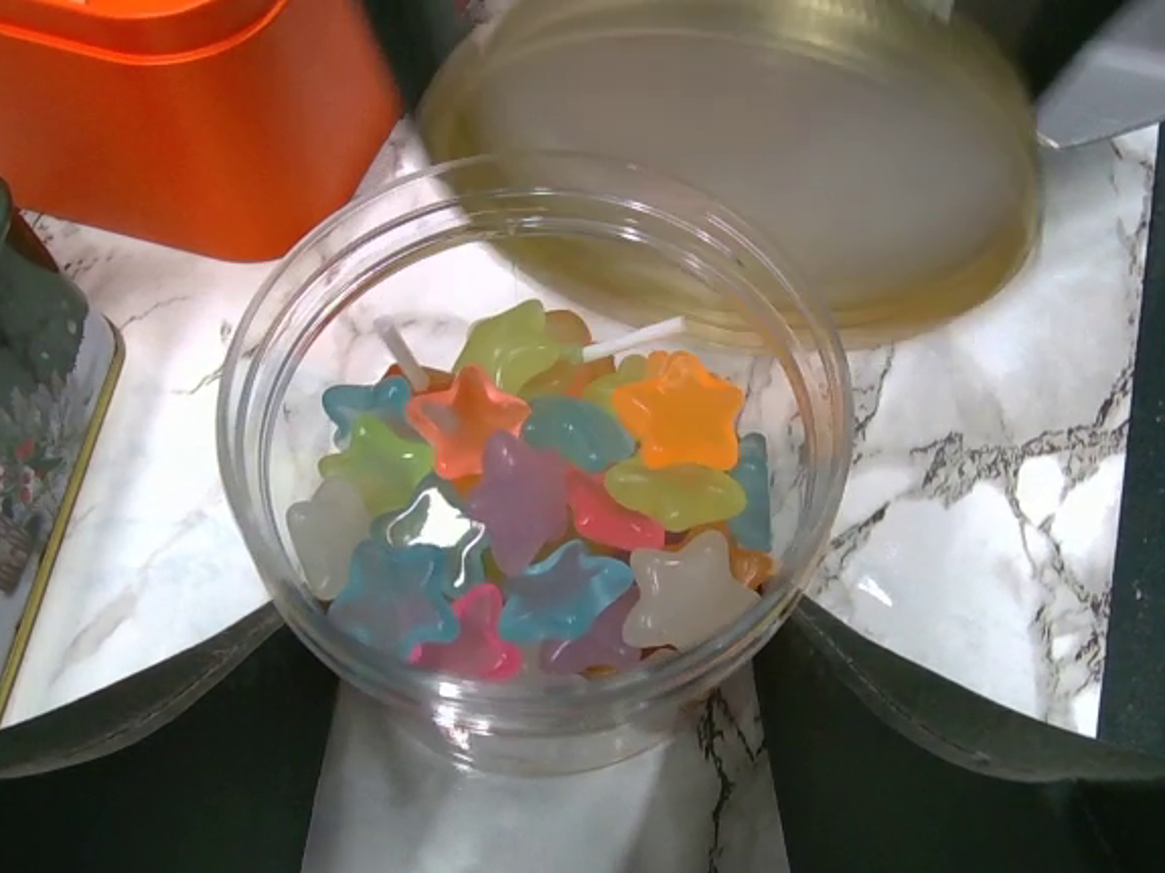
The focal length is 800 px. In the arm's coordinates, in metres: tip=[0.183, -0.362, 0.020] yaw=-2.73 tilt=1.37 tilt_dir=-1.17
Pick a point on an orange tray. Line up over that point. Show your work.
Orange tray: pixel (207, 126)
Going straight down, the gripper lands at: (555, 595)
Gap right in the image ≈ -0.071 m
Gap up in the image ≈ 0.085 m
Image right, in the arm's axes = (cos(yaw), sin(yaw)) = (cos(-2.73), sin(-2.73)) = (-0.916, -0.400)
Image up, in the arm's axes = (-sin(yaw), cos(yaw)) = (0.400, -0.916)
Move = gap right × image right + gap up × image up = -0.071 × (-0.916, -0.400) + 0.085 × (0.400, -0.916) = (0.099, -0.049) m
New position = tip + move = (0.183, -0.362) + (0.099, -0.049) = (0.282, -0.411) m
Distance to move = √(0.099² + (-0.049)²) = 0.110 m
Lined up before moving (within 0.02 m)? 0.110 ≥ 0.02, so no
